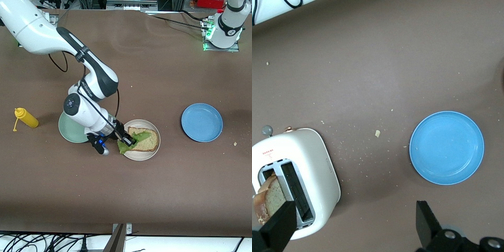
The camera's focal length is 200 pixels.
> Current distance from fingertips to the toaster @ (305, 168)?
About 27.7 cm.
